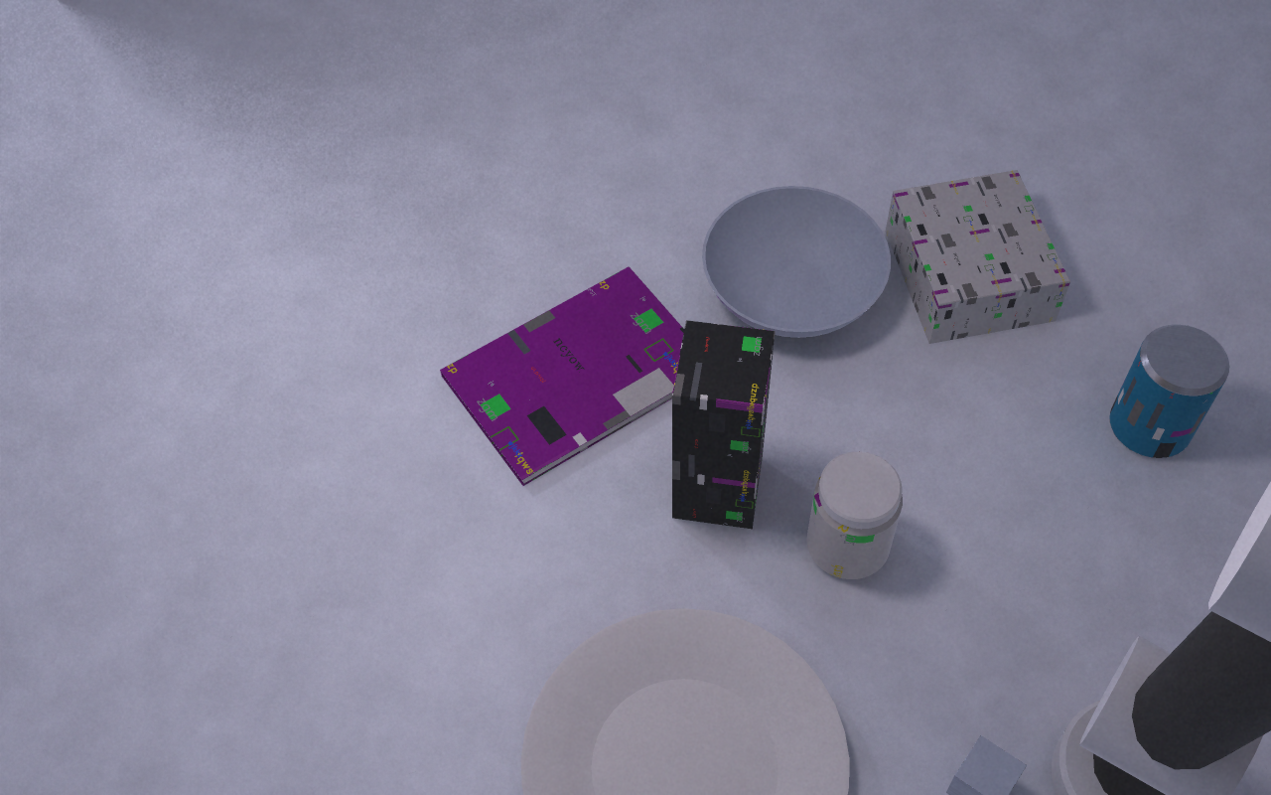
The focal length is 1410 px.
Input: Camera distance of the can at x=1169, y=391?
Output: 46.6 inches.
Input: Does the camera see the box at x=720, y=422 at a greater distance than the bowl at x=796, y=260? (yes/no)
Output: No.
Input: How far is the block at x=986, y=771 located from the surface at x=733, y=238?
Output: 22.4 inches.
